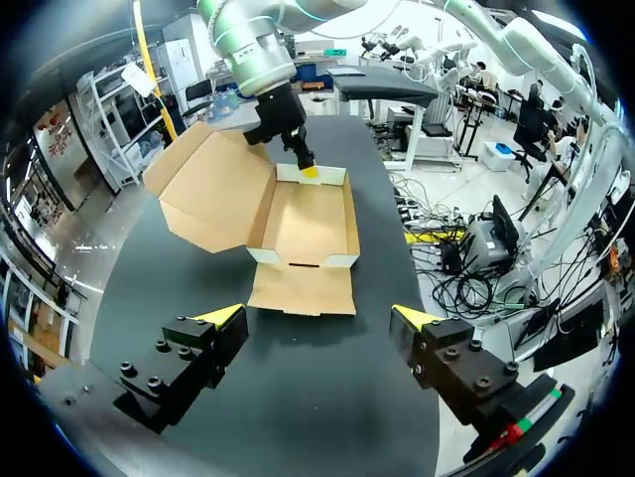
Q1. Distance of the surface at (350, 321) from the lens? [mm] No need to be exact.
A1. about 262 millimeters

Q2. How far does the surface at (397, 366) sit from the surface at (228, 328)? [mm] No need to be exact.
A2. about 229 millimeters

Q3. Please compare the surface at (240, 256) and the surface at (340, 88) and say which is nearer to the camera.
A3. the surface at (240, 256)

